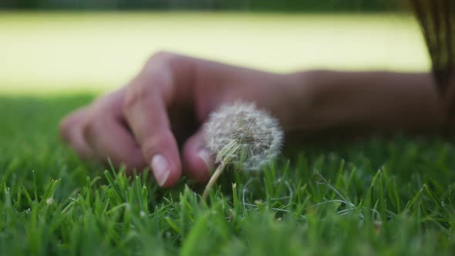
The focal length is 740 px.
Estimate the distance that separates the dandelion stem at 213,180 and the spot at 102,117.
a: 240 millimeters
b: 125 millimeters
b

Estimate the distance that separates the spot at 450,36 and the white dandelion puff at 241,138.
a: 201 millimeters
b: 295 millimeters
a

How much deeper does the spot at 450,36 sit in the image than the white dandelion puff at 241,138?
a: 216 millimeters
b: 411 millimeters
c: 114 millimeters
c

How far from the camera would you say the dandelion stem at 213,180 is?
a: 225 millimeters
b: 401 millimeters
b

